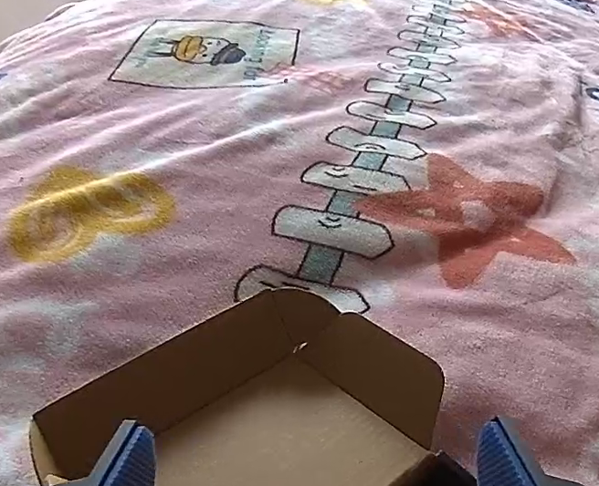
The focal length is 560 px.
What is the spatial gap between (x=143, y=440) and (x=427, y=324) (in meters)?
0.25

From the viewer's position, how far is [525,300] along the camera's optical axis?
35.9 cm

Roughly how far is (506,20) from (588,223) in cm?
54.4

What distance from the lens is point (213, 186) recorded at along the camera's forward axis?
1.363 ft

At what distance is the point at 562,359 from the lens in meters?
0.32

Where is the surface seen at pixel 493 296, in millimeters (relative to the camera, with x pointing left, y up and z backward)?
(-130, -35, -359)

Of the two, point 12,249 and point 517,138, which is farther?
point 517,138

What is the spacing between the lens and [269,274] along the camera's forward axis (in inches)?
14.30

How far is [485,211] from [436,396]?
216mm

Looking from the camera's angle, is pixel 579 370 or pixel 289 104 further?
pixel 289 104

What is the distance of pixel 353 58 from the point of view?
62.7 cm

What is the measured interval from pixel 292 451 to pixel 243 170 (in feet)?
0.80

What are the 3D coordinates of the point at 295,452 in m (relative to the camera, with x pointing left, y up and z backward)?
(0.002, -0.098, -0.251)

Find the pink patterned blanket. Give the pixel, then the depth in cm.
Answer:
(408, 179), 44.3 cm

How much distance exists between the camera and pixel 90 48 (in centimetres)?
58.4

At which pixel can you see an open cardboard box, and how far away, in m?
(262, 470), 0.242 m

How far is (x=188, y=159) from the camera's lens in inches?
17.09

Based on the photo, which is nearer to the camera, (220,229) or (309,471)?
(309,471)

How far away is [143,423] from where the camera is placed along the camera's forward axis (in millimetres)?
258
